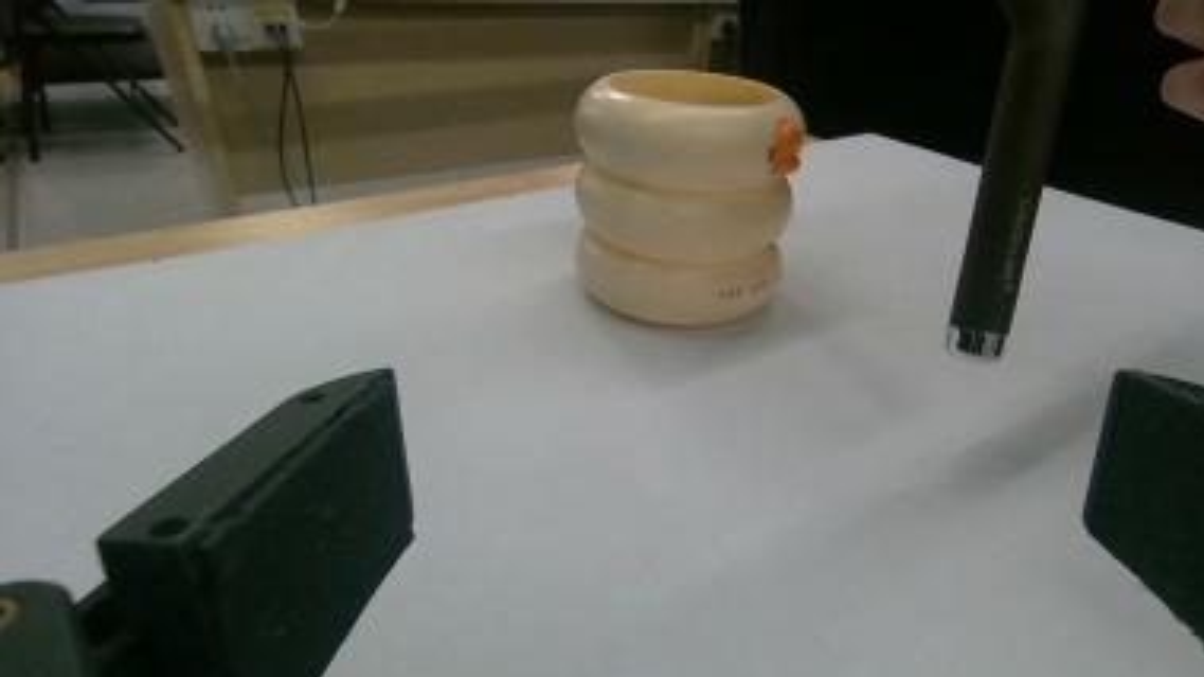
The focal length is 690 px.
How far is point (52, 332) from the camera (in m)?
0.29
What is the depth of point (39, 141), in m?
2.60
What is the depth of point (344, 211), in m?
0.47
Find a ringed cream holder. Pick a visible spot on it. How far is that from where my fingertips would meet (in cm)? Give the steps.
Where the fingertips would meet: at (732, 427), depth: about 11.4 cm
Ringed cream holder: at (690, 135), depth: about 27.5 cm
Forward = object depth - fingertip depth = 27.5 - 11.4 = 16.1 cm
Right of the fingertips: about -0.3 cm
Down from the fingertips: about -10.6 cm
Distance = sqrt(forward^2 + right^2 + down^2) = sqrt(16.1^2 + (-0.3)^2 + (-10.6)^2) = 19.3 cm
